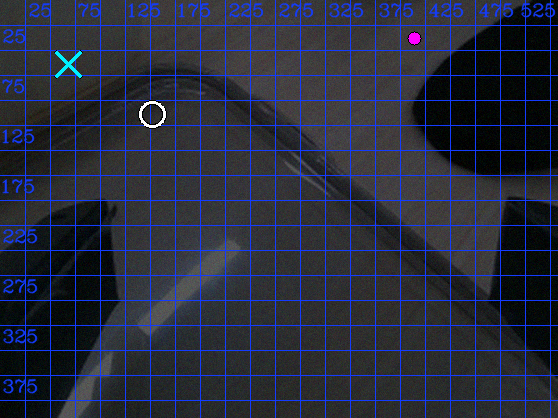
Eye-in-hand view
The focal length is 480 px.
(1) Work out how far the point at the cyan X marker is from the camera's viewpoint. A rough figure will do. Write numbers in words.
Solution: Fifteen centimetres
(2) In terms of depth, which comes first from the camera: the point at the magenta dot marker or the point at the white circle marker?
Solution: The point at the white circle marker
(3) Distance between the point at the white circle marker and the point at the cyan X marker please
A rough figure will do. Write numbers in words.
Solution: Three centimetres
